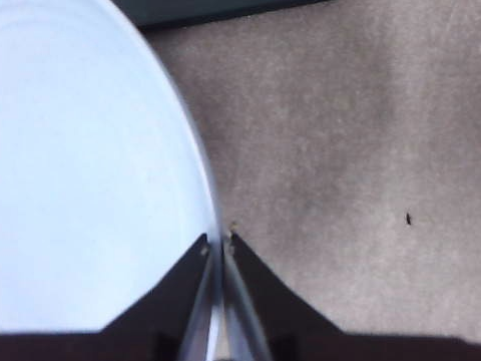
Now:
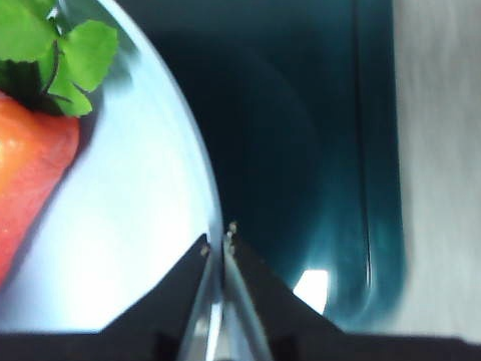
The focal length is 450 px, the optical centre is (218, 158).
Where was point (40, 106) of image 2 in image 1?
out of view
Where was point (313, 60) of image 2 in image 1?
out of view
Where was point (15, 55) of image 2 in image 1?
out of view
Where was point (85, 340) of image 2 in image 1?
on the gripper
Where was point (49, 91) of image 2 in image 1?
out of view
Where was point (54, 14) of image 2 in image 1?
out of view
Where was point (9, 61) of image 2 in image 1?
out of view
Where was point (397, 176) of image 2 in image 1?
out of view
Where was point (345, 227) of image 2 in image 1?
out of view
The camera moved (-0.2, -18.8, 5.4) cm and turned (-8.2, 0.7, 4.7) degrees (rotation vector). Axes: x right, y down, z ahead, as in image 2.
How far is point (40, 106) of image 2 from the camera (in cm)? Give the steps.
Match in image 1: out of view, so can't triangulate
Depth ≈ 17.3 cm
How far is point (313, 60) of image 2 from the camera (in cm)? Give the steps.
Match in image 1: out of view, so can't triangulate
Depth ≈ 17.8 cm
